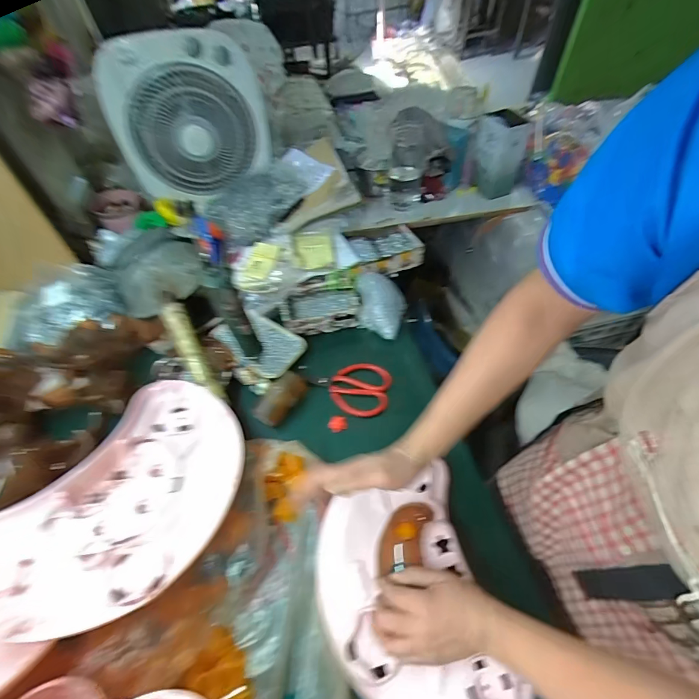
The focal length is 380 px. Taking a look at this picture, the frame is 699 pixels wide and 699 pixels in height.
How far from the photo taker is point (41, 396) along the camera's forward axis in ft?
2.149

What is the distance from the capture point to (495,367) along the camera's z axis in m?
0.408

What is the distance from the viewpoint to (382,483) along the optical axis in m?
0.403

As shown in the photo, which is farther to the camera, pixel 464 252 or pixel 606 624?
pixel 464 252

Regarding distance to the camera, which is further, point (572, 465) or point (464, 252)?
point (464, 252)

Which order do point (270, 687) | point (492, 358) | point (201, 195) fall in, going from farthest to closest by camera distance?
point (201, 195) → point (270, 687) → point (492, 358)

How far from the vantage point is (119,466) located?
53.1cm

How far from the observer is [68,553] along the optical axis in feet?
1.439

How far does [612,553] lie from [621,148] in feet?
1.340

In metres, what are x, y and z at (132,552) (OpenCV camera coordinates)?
(-0.259, 0.241, 0.448)

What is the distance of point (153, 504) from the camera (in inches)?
19.37

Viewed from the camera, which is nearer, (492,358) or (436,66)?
(492,358)

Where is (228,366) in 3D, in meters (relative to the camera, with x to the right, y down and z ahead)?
(-0.225, 0.031, 0.704)

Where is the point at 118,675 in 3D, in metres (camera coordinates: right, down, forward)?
(-0.248, 0.351, 0.405)

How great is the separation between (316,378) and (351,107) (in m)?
1.175

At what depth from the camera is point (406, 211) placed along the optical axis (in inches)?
37.38

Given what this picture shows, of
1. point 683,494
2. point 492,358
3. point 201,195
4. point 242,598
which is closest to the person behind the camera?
point 683,494

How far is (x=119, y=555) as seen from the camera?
1.455ft

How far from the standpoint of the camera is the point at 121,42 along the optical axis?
2.372 ft

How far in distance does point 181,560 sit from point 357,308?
0.492 meters

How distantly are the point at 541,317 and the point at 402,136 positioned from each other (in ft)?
2.095

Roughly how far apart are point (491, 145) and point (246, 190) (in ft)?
1.925

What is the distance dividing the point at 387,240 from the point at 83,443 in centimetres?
72.8
